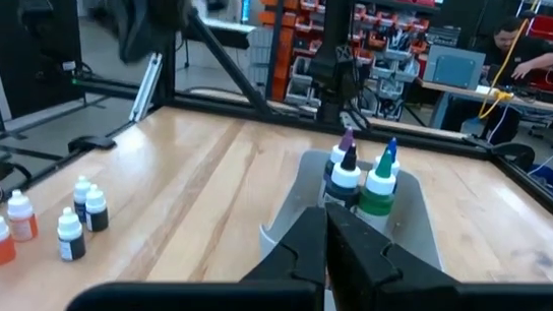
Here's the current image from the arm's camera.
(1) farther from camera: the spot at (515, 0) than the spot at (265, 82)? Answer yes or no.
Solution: Yes
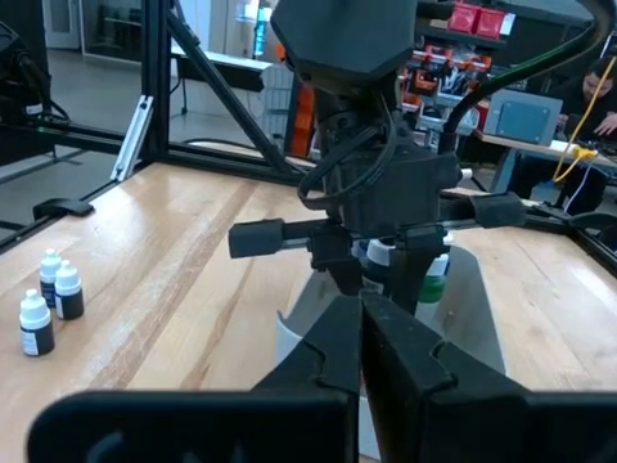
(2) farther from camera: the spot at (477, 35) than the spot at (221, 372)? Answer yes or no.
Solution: Yes
